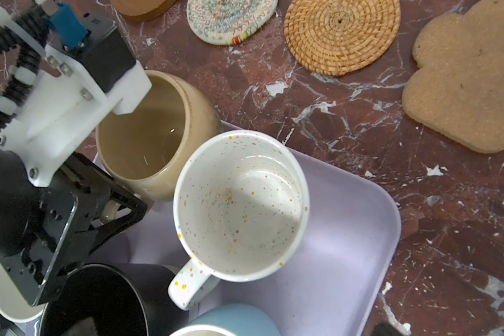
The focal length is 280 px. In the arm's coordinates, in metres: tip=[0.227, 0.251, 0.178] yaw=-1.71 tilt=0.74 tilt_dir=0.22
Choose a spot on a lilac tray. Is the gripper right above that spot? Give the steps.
Lilac tray: pixel (335, 268)
Spot straight below the gripper: (281, 275)
Offset right in the picture ≈ 0.047 m
Offset up in the picture ≈ 0.007 m
Picture right, in the arm's axes = (cos(yaw), sin(yaw)) = (cos(-1.71), sin(-1.71)) = (-0.139, -0.990)
Picture up, in the arm's axes = (-sin(yaw), cos(yaw)) = (0.990, -0.139)
Move = offset right × picture right + offset up × picture up = 0.047 × (-0.139, -0.990) + 0.007 × (0.990, -0.139) = (0.000, -0.048) m
Target = tip + move = (0.227, 0.251) + (0.000, -0.048) = (0.227, 0.203) m
Length of the move = √(0.000² + (-0.048)²) = 0.048 m
Lined up (within 0.02 m)? 0.048 ≥ 0.02, so no
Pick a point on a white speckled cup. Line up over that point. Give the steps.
White speckled cup: pixel (241, 205)
Spot straight below the gripper: (281, 275)
Offset right in the picture ≈ -0.035 m
Offset up in the picture ≈ 0.061 m
Picture right, in the arm's axes = (cos(yaw), sin(yaw)) = (cos(-1.71), sin(-1.71)) = (-0.139, -0.990)
Picture up, in the arm's axes = (-sin(yaw), cos(yaw)) = (0.990, -0.139)
Move = offset right × picture right + offset up × picture up = -0.035 × (-0.139, -0.990) + 0.061 × (0.990, -0.139) = (0.065, 0.026) m
Target = tip + move = (0.227, 0.251) + (0.065, 0.026) = (0.292, 0.277) m
Length of the move = √(0.065² + 0.026²) = 0.070 m
Already lined up (within 0.02 m)? 0.070 ≥ 0.02, so no
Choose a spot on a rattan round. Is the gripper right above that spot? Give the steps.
Rattan round: pixel (342, 21)
Spot straight below the gripper: (281, 275)
Offset right in the picture ≈ 0.070 m
Offset up in the picture ≈ 0.227 m
Picture right, in the arm's axes = (cos(yaw), sin(yaw)) = (cos(-1.71), sin(-1.71)) = (-0.139, -0.990)
Picture up, in the arm's axes = (-sin(yaw), cos(yaw)) = (0.990, -0.139)
Move = offset right × picture right + offset up × picture up = 0.070 × (-0.139, -0.990) + 0.227 × (0.990, -0.139) = (0.215, -0.101) m
Target = tip + move = (0.227, 0.251) + (0.215, -0.101) = (0.442, 0.150) m
Length of the move = √(0.215² + (-0.101)²) = 0.238 m
Lined up (within 0.02 m)? 0.238 ≥ 0.02, so no
